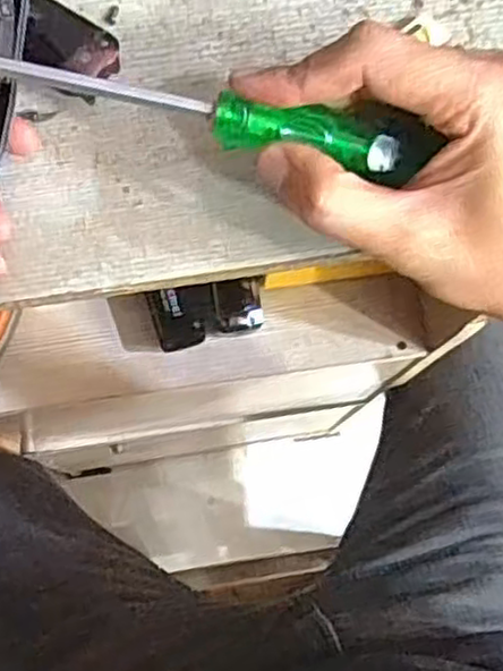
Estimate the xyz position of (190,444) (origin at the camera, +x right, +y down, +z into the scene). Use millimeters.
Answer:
(-91, 164, 1194)

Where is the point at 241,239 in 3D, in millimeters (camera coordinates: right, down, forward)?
(-4, -40, 341)

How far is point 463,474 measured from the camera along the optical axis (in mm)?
653

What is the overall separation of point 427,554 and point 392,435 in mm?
153

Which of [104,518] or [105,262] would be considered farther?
[104,518]

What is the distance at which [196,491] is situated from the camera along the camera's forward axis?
3.924ft

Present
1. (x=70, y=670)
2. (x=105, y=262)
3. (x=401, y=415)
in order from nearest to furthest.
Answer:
(x=105, y=262)
(x=70, y=670)
(x=401, y=415)

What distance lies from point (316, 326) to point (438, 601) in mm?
222

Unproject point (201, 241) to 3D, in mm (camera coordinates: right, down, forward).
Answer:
(-22, -39, 341)

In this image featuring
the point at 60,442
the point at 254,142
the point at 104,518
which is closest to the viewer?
the point at 254,142

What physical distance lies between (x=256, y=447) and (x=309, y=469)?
8.8cm

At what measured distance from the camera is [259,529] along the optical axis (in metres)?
1.213

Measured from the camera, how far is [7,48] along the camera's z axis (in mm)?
307

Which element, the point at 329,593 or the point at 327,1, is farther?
the point at 329,593

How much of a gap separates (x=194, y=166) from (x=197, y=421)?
55.5 cm

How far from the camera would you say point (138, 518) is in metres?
1.208

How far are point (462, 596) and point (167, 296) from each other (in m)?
0.310

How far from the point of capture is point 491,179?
10.73 inches

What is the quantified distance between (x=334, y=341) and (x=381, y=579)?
181mm

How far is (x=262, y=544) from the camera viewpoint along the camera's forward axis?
1.211 meters

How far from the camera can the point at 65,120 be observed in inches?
13.77

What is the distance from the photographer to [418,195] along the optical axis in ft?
0.920
